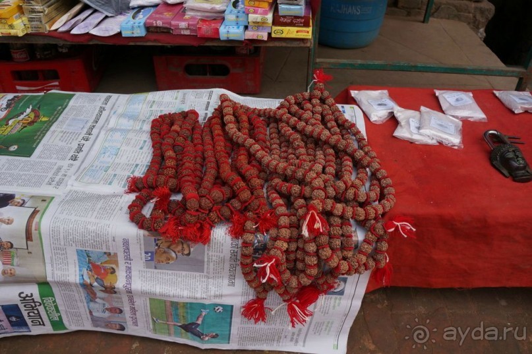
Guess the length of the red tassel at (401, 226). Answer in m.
Approximately 0.065 metres.
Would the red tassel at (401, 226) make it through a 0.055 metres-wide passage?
yep
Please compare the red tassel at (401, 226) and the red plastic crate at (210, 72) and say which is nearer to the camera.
The red tassel, by the look of it.
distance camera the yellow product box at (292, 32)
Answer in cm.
Estimated at 166.4 centimetres.
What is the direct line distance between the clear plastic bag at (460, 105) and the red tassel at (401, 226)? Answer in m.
roughly 0.508 metres
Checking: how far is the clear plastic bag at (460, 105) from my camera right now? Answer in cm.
It's about 147.1 centimetres away.
